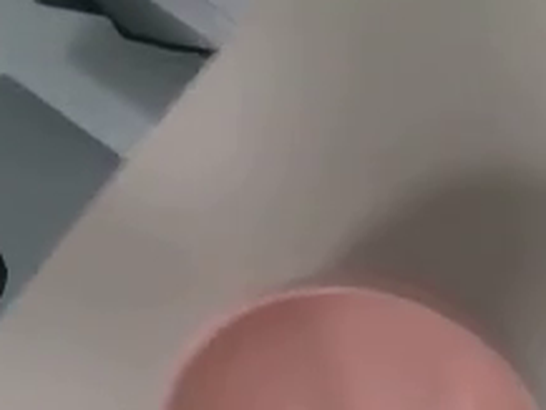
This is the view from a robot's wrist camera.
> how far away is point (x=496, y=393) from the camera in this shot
Somewhere near 326 millimetres.
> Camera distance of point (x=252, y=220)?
The depth is 358 millimetres.
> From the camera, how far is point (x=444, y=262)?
Roughly 338 millimetres from the viewpoint.
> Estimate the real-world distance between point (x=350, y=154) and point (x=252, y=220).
I get 54 millimetres.
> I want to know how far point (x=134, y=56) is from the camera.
About 1174 millimetres.
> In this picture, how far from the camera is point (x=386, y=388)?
358 millimetres.
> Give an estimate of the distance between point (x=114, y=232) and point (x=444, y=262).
About 149 millimetres apart.
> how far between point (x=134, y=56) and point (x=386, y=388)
896 millimetres
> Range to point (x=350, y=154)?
It's about 335 millimetres away.
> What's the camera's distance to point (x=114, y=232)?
About 381 millimetres from the camera.
